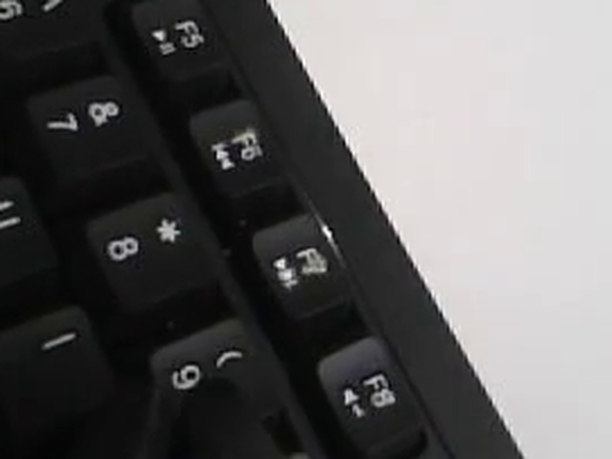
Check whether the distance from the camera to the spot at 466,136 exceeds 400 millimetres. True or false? false
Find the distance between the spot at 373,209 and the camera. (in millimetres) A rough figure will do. 163 millimetres
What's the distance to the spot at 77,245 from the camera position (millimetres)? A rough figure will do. 140 millimetres
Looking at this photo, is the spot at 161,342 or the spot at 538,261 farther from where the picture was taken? the spot at 538,261
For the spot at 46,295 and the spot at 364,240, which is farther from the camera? the spot at 364,240
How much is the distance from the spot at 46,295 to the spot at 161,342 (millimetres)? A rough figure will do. 16 millimetres
